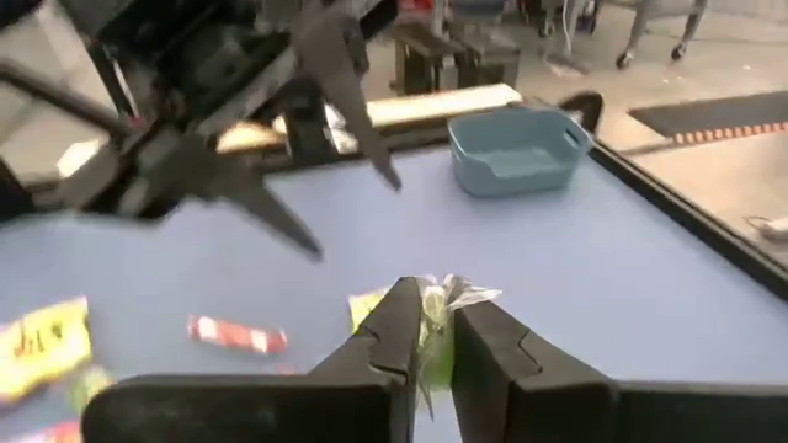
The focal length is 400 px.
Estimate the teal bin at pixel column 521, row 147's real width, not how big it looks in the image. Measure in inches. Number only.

6.3

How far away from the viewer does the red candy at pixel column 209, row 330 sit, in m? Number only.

0.328

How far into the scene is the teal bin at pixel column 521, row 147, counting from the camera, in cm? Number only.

53.2

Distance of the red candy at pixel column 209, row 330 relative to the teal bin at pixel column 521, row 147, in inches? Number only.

16.7

